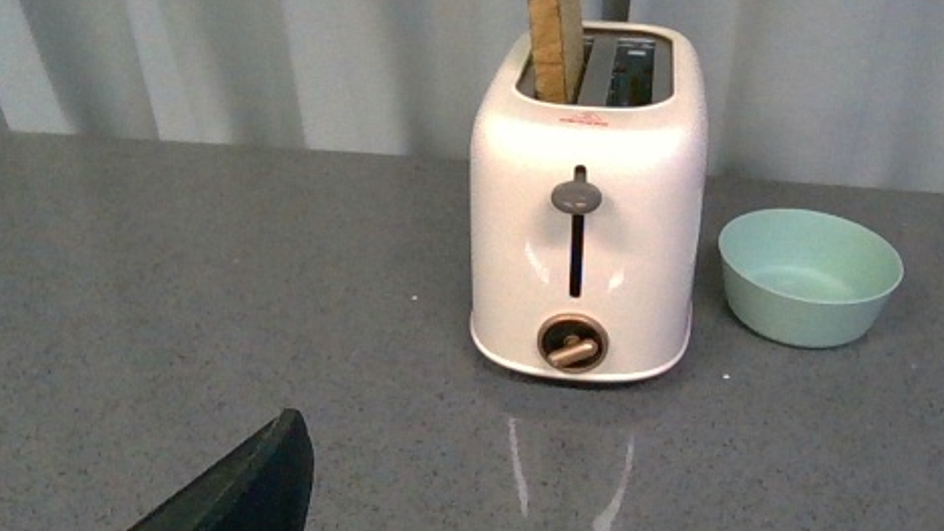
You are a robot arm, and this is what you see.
fingertip plane to the toaster at (586,188) ... 27.6cm
